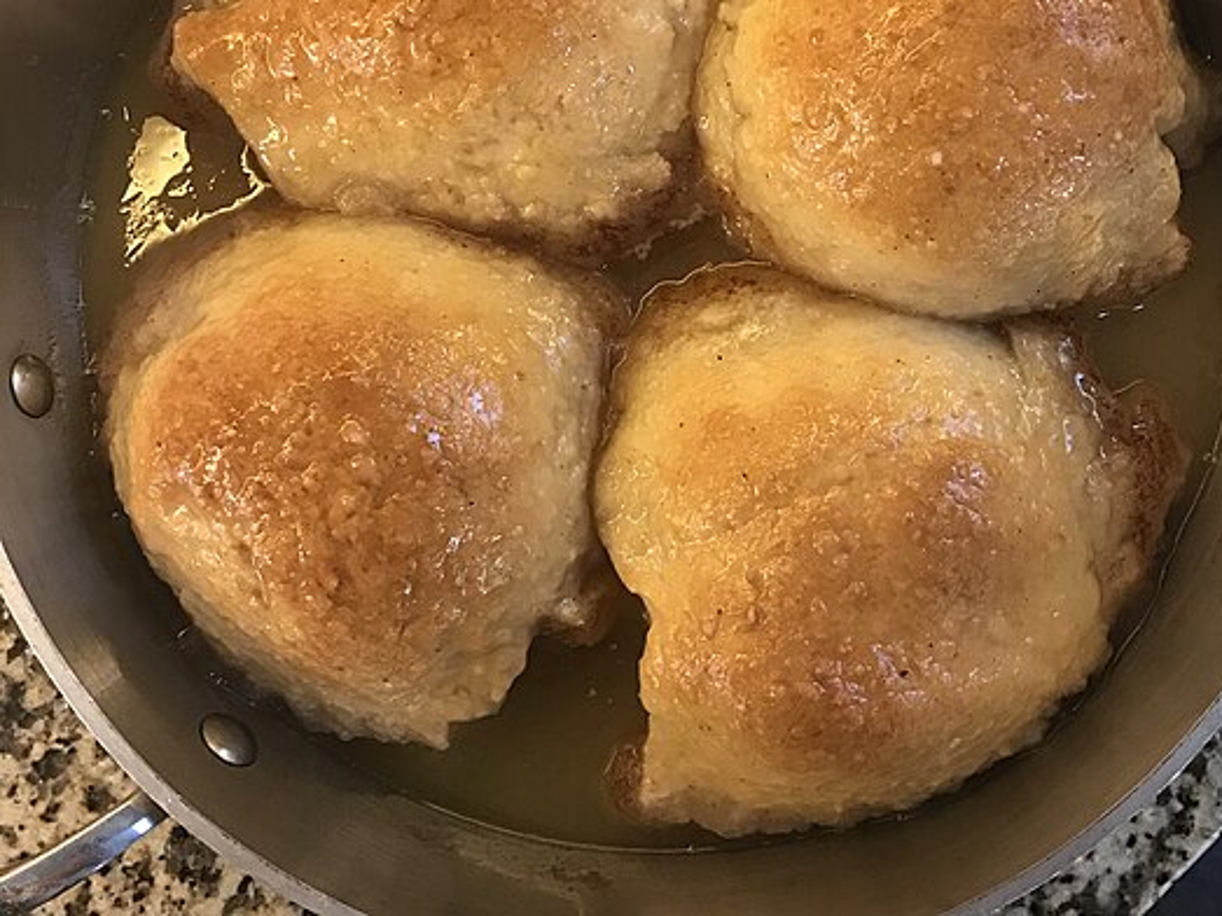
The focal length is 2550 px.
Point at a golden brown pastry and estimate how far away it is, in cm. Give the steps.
Position in the image: (858, 545)
Opposite edges: (620, 769), (1087, 377)
Size in the image = sqrt((1087 - 620)**2 + (769 - 377)**2) = 610 px
Real size ~ 11.8 cm
Depth = focal length * real size / size in the image = 2550 * 11.8 / 610 = 49.3 cm
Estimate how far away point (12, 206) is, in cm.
53.4
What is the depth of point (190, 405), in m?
0.491
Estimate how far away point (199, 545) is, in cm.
49.4
